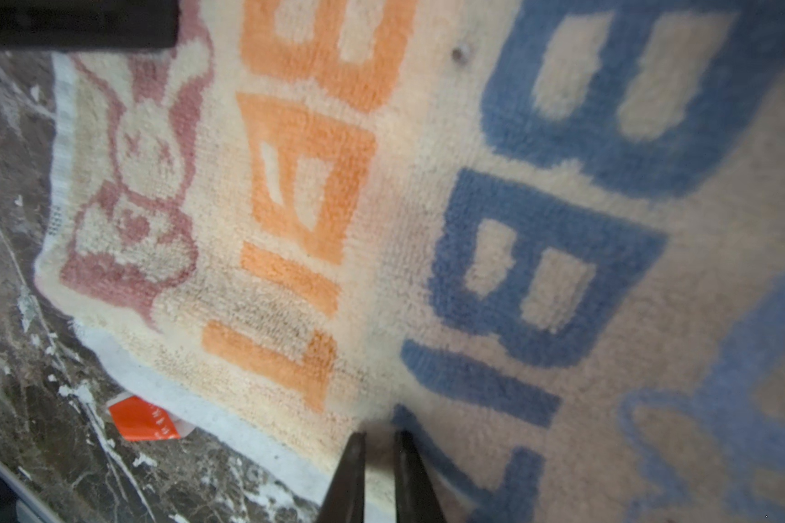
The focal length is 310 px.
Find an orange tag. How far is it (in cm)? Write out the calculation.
Location: (142, 421)
Opposite edges: (143, 400), (145, 439)
Span in the image = sqrt((145 - 143)^2 + (439 - 400)^2) = 39 px
Real span ≈ 1.5 cm
Distance from the camera = focal length * real span / span in the image = 310 * 1.5 / 39 = 11.9 cm
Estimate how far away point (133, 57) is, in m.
0.093
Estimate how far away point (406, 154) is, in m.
0.071
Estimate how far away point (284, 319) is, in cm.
9.3
